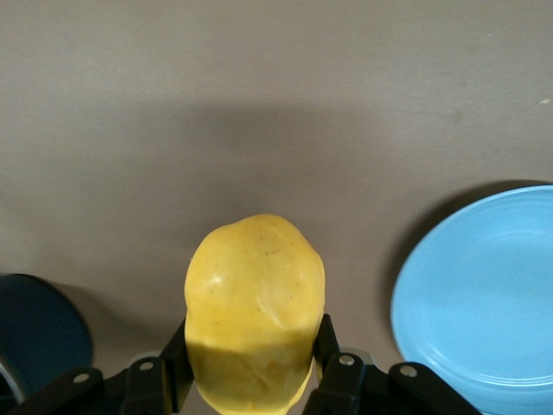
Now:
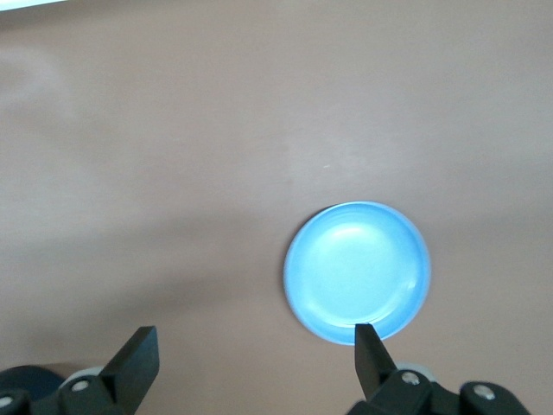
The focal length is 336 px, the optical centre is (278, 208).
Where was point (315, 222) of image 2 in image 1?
[482, 203]
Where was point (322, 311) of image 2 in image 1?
[437, 341]
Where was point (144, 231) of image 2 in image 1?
[193, 145]
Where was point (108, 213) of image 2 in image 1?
[145, 105]
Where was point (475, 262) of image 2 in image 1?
out of view
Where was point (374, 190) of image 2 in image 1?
out of view
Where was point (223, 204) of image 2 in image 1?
[325, 130]
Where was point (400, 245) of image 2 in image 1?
out of view
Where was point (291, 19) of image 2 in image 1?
out of view
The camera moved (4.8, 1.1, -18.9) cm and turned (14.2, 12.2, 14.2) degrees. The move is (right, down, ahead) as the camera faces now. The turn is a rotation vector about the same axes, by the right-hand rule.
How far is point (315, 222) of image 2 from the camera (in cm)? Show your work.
Same point in image 1: (482, 203)
Lens distortion: small
Corrected for the turn = (482, 203) rotated by (-14.2, -12.2, -14.2) degrees = (399, 246)
Disparity in x = 399 - 315 = 84 px
Pixels from centre = 399 - 278 = 121 px
Depth = (focal length * move right - pixels from centre * move ahead) / disparity = (336 * 4.8 - 121 * (-18.9)) / 84 = (1612.8 - (-2286.9)) / 84 = 3899.7 / 84 = 46.4 cm
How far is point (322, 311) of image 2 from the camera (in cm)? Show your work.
Same point in image 1: (437, 341)
Lens distortion: small
Corrected for the turn = (437, 341) rotated by (-14.2, -12.2, -14.2) degrees = (408, 393)
Disparity in x = 408 - 322 = 86 px
Pixels from centre = 408 - 278 = 130 px
Depth = (focal length * move right - pixels from centre * move ahead) / disparity = (336 * 4.8 - 130 * (-18.9)) / 86 = (1612.8 - (-2457)) / 86 = 4069.8 / 86 = 47.3 cm
